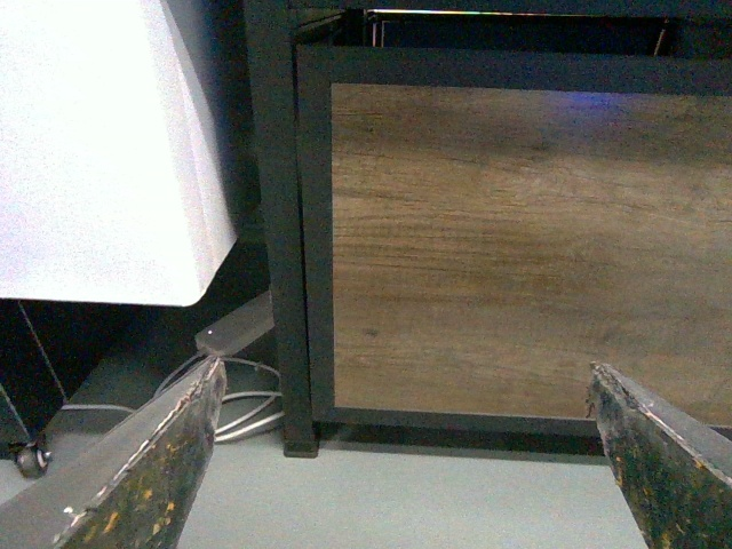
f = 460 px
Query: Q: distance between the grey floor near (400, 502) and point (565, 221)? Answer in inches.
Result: About 17.1 inches.
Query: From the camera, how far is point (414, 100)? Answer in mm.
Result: Roughly 367 millimeters.
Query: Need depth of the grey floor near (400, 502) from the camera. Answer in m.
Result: The depth is 0.623 meters.
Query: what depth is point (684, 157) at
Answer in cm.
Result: I'd say 38.2 centimeters.
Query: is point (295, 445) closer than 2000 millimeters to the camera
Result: yes
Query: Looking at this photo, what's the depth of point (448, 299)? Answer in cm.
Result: Around 47.6 centimeters.
